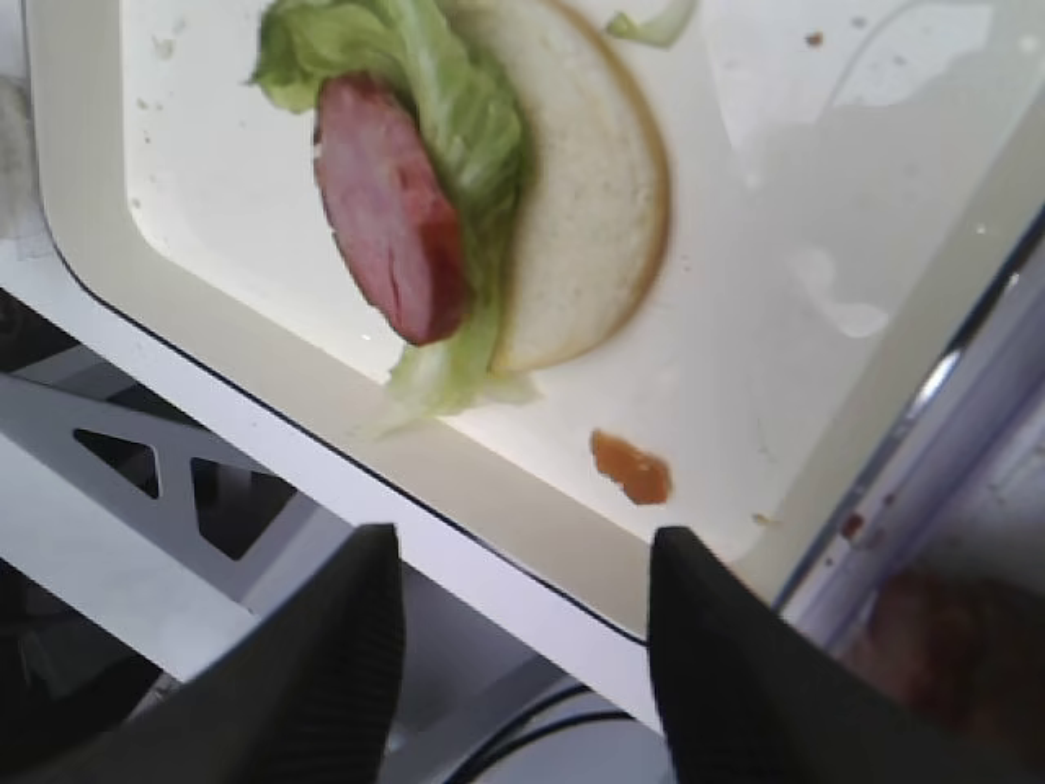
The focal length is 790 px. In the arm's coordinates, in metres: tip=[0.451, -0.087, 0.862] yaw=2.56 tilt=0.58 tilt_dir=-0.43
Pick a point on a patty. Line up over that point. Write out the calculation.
Patty: pixel (387, 203)
Spot straight below the gripper: (729, 369)
Offset right in the image ≈ -0.062 m
Offset up in the image ≈ 0.040 m
Image right, in the arm's axes = (cos(yaw), sin(yaw)) = (cos(2.56), sin(2.56)) = (-0.836, 0.549)
Image up, in the arm's axes = (-sin(yaw), cos(yaw)) = (-0.549, -0.836)
Move = offset right * image right + offset up * image up = -0.062 * (-0.836, 0.549) + 0.040 * (-0.549, -0.836) = (0.030, -0.067) m
Goal = tip + move = (0.451, -0.087) + (0.030, -0.067) = (0.481, -0.154) m
Distance to move = sqrt(0.030^2 + (-0.067)^2) = 0.073 m
Lined up to begin with (within 0.02 m)? 0.073 >= 0.02, so no
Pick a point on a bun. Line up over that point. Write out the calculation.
Bun: pixel (580, 196)
Spot straight below the gripper: (729, 369)
Offset right in the image ≈ -0.033 m
Offset up in the image ≈ 0.038 m
Image right, in the arm's axes = (cos(yaw), sin(yaw)) = (cos(2.56), sin(2.56)) = (-0.836, 0.549)
Image up, in the arm's axes = (-sin(yaw), cos(yaw)) = (-0.549, -0.836)
Move = offset right * image right + offset up * image up = -0.033 * (-0.836, 0.549) + 0.038 * (-0.549, -0.836) = (0.007, -0.050) m
Goal = tip + move = (0.451, -0.087) + (0.007, -0.050) = (0.458, -0.137) m
Distance to move = sqrt(0.007^2 + (-0.050)^2) = 0.050 m
Lined up to begin with (within 0.02 m)? 0.050 >= 0.02, so no
